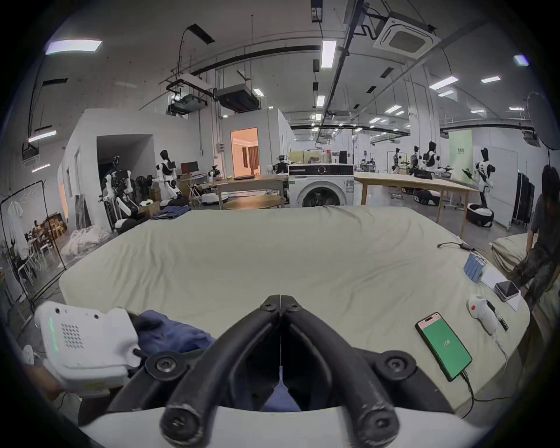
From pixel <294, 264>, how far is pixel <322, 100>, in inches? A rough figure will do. Around 282 in.
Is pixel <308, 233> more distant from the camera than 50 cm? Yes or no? Yes.
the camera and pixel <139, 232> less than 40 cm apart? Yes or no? No.
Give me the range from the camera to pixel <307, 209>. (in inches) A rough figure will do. Maybe 40 in.
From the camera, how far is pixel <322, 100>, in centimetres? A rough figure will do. Approximately 529 cm.
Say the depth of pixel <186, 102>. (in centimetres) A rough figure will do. Roughly 387 cm from the viewpoint.
